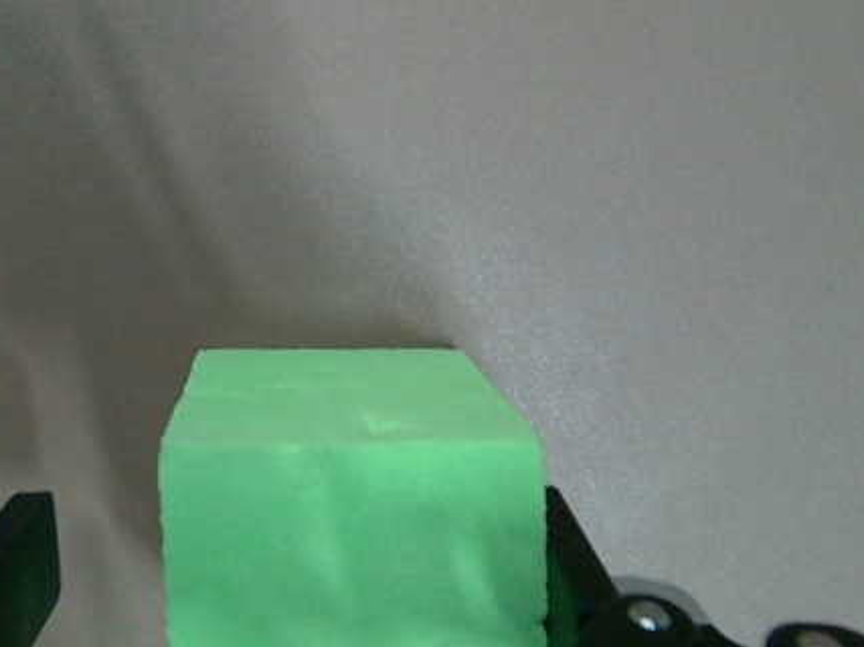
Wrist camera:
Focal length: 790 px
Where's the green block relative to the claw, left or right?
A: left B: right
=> B
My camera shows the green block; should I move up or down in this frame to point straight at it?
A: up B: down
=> A
